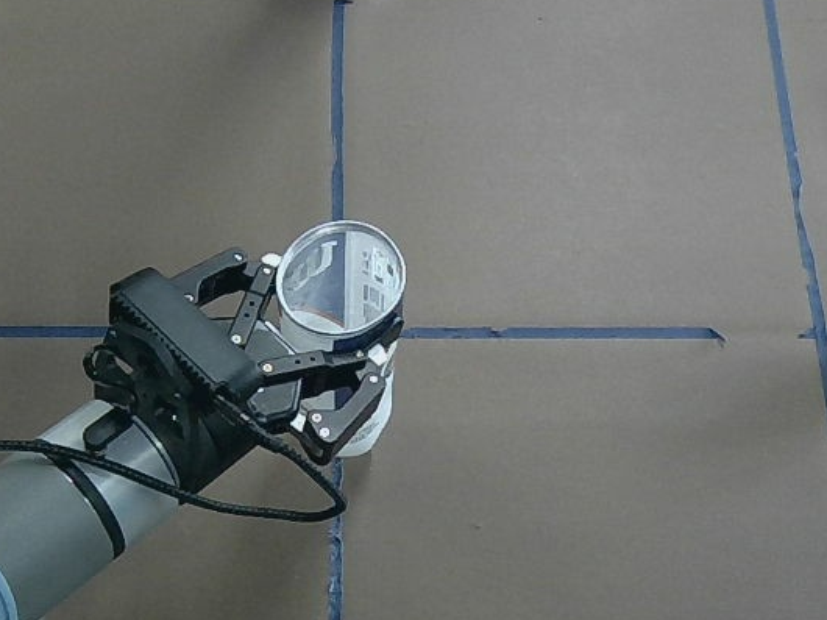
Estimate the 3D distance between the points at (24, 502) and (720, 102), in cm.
74.7
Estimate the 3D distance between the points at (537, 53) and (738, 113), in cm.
18.9
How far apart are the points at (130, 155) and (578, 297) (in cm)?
40.7
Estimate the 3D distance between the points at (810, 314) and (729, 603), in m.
0.260
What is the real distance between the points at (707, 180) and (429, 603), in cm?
45.0
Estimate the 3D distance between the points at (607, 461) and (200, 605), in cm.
33.5
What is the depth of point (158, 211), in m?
0.936
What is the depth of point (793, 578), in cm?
82.6
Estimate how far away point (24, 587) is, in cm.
52.4
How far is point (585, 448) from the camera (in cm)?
86.1
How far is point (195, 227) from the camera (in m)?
0.931
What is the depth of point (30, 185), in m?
0.944
